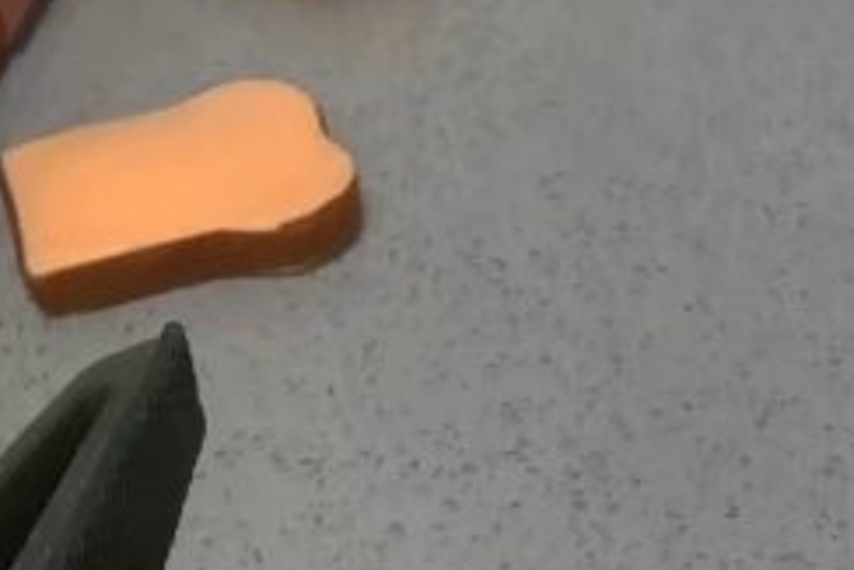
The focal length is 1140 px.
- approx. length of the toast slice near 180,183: 11.2 centimeters
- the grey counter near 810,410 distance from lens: 35.0 centimeters
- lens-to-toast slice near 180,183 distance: 38.8 centimeters
